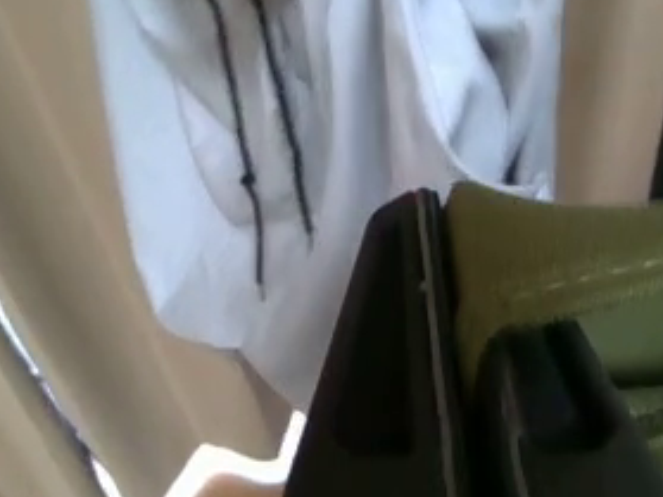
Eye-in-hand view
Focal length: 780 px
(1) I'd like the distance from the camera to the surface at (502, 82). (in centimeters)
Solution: Roughly 35.9 centimeters
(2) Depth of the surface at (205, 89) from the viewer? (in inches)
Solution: Roughly 21.1 inches
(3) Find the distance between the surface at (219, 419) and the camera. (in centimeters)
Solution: Roughly 103.8 centimeters
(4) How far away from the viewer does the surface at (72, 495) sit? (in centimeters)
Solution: Roughly 96.5 centimeters
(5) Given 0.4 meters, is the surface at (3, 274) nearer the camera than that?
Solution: No
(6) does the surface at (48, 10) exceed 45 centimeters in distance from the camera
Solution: Yes
